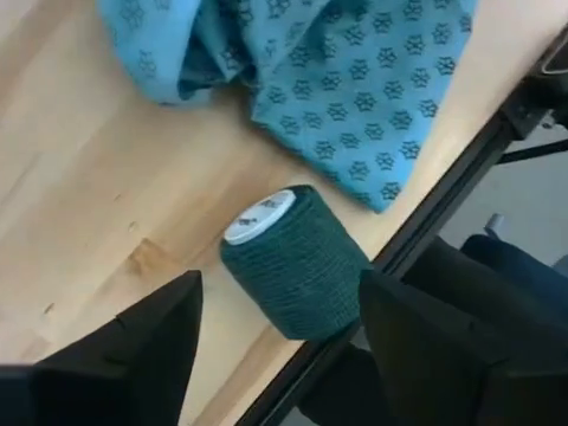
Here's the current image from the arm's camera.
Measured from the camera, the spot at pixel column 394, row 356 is 8.7 cm away.
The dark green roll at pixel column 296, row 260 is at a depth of 14.3 cm.
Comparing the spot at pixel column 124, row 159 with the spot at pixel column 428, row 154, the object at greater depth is the spot at pixel column 428, row 154.
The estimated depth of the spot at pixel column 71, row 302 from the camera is 15.8 cm.
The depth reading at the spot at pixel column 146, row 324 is 6.8 cm.
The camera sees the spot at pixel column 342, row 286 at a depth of 15.3 cm.
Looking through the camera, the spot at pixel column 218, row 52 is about 11.3 cm away.
